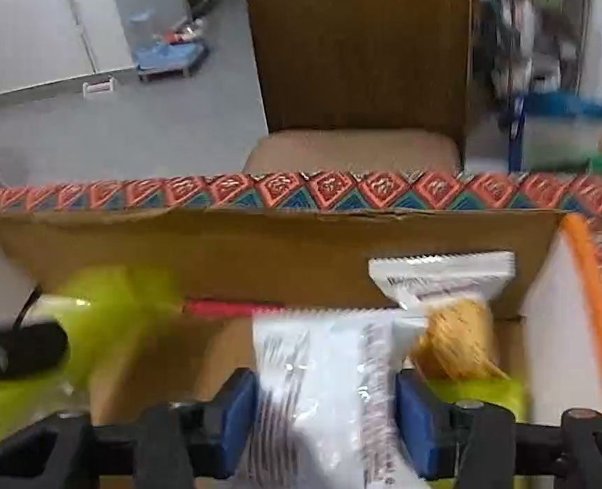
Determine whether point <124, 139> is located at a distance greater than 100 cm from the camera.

yes

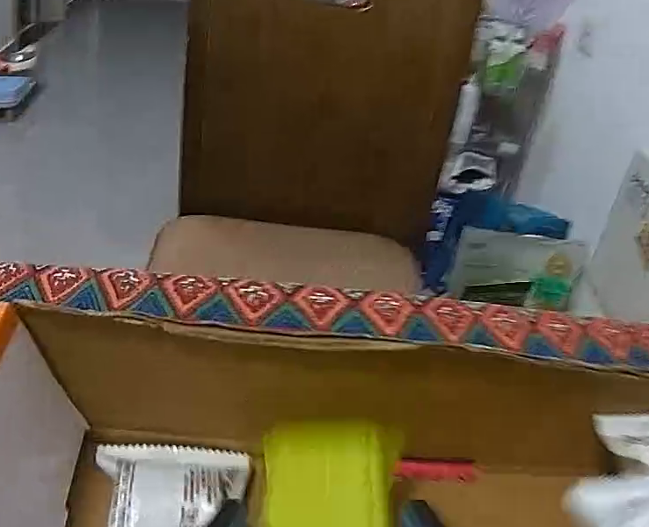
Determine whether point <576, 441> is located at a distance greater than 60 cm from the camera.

no

